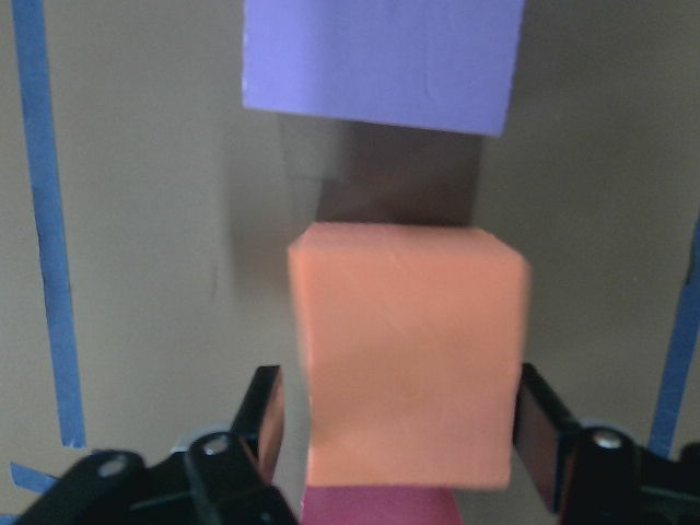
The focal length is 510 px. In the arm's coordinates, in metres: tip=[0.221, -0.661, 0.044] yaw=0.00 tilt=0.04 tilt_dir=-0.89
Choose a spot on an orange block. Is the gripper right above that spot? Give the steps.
Orange block: pixel (405, 366)
Spot straight below the gripper: (395, 385)
Gap right in the picture: about 0.001 m
Gap up in the picture: about 0.016 m
Picture right, in the arm's axes = (cos(yaw), sin(yaw)) = (cos(0.00), sin(0.00)) = (1.000, 0.000)
Picture up, in the arm's axes = (-sin(yaw), cos(yaw)) = (0.000, 1.000)
Move = gap right * picture right + gap up * picture up = 0.001 * (1.000, 0.000) + 0.016 * (0.000, 1.000) = (0.001, 0.016) m
Goal = tip + move = (0.221, -0.661) + (0.001, 0.016) = (0.222, -0.645) m
Length of the move = sqrt(0.001^2 + 0.016^2) = 0.016 m
Lined up (within 0.02 m)? 0.016 < 0.02, so yes
